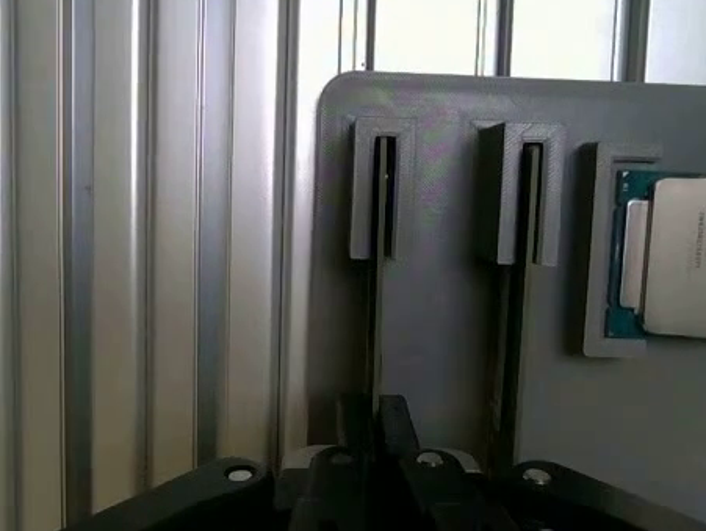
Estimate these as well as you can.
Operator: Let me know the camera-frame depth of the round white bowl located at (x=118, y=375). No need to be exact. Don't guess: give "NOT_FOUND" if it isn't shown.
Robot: NOT_FOUND
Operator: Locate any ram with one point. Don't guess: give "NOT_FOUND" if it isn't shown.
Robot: (x=374, y=309)
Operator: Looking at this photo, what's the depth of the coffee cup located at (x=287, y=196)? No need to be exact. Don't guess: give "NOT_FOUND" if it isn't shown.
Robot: NOT_FOUND
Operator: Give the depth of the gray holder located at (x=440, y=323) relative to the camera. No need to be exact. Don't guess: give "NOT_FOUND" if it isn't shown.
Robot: 17 centimetres
